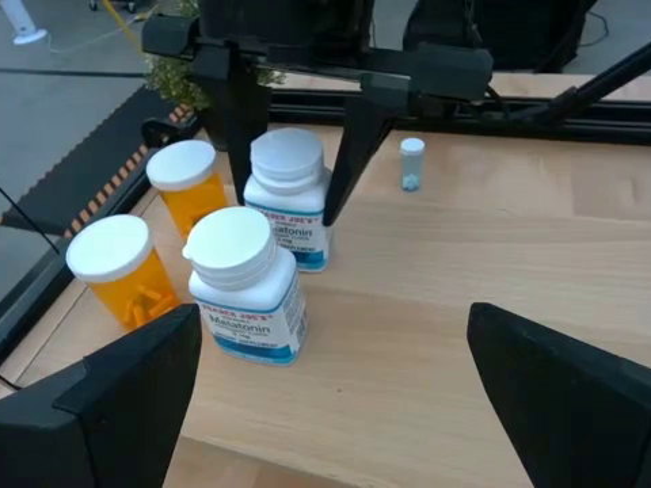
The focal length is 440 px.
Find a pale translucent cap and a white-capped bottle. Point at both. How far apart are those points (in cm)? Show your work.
Pale translucent cap: pixel (109, 250), depth ≈ 23.3 cm
White-capped bottle: pixel (286, 183), depth ≈ 23.9 cm
Difference across the image ≈ 10.1 cm
Depth difference = 23.9 - 23.3 = 0.6 cm
Total distance = √(difference across the image² + depth difference²) = √(10.1² + 0.6²) = 10.1 cm
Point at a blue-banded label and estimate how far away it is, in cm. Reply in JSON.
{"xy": [303, 235], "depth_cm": 26.4}
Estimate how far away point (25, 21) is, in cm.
379.1
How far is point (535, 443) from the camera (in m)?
0.08
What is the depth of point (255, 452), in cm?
21.6
